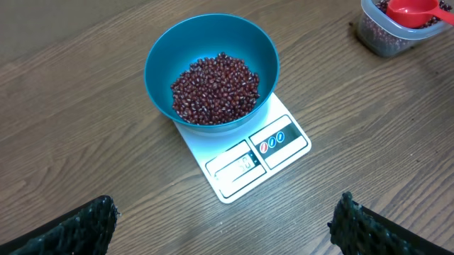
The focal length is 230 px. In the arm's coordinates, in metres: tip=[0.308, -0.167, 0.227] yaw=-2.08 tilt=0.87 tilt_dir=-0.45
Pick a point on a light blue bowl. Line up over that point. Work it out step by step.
Light blue bowl: at (211, 34)
Where the gripper would land: (236, 223)
Gap right in the picture ~ -0.034 m
Gap up in the picture ~ 0.256 m
Picture right, in the arm's axes = (cos(yaw), sin(yaw)) = (cos(-2.08), sin(-2.08)) = (-0.487, -0.873)
Picture up, in the arm's axes = (-sin(yaw), cos(yaw)) = (0.873, -0.487)
Move = gap right * picture right + gap up * picture up = -0.034 * (-0.487, -0.873) + 0.256 * (0.873, -0.487) = (0.240, -0.095) m
Goal = tip + move = (0.308, -0.167) + (0.240, -0.095) = (0.548, -0.262) m
Length of the move = sqrt(0.240**2 + (-0.095)**2) = 0.258 m
Lined up already (within 0.02 m)? 0.258 >= 0.02, so no
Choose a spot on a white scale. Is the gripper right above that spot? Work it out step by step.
White scale: at (242, 155)
Where the gripper would land: (236, 223)
Gap right in the picture ~ 0.009 m
Gap up in the picture ~ 0.089 m
Picture right, in the arm's axes = (cos(yaw), sin(yaw)) = (cos(-2.08), sin(-2.08)) = (-0.487, -0.873)
Picture up, in the arm's axes = (-sin(yaw), cos(yaw)) = (0.873, -0.487)
Move = gap right * picture right + gap up * picture up = 0.009 * (-0.487, -0.873) + 0.089 * (0.873, -0.487) = (0.073, -0.051) m
Goal = tip + move = (0.308, -0.167) + (0.073, -0.051) = (0.381, -0.218) m
Length of the move = sqrt(0.073**2 + (-0.051)**2) = 0.089 m
Lined up (within 0.02 m)? 0.089 >= 0.02, so no
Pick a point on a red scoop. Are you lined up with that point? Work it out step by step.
Red scoop: at (410, 13)
Where the gripper would land: (236, 223)
Gap right in the picture ~ 0.265 m
Gap up in the picture ~ 0.295 m
Picture right, in the arm's axes = (cos(yaw), sin(yaw)) = (cos(-2.08), sin(-2.08)) = (-0.487, -0.873)
Picture up, in the arm's axes = (-sin(yaw), cos(yaw)) = (0.873, -0.487)
Move = gap right * picture right + gap up * picture up = 0.265 * (-0.487, -0.873) + 0.295 * (0.873, -0.487) = (0.128, -0.375) m
Goal = tip + move = (0.308, -0.167) + (0.128, -0.375) = (0.436, -0.542) m
Length of the move = sqrt(0.128**2 + (-0.375)**2) = 0.396 m
Lined up (within 0.02 m)? 0.396 >= 0.02, so no
